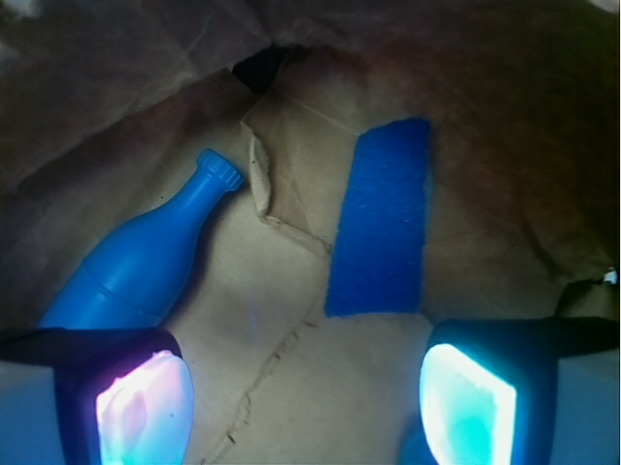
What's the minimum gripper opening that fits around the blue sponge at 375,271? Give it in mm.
approx. 26 millimetres
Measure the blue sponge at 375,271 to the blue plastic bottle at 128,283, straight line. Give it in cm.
approx. 7.9 centimetres
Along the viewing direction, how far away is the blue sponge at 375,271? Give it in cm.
approx. 9.8 centimetres
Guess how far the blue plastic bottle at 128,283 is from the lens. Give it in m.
approx. 0.102 metres
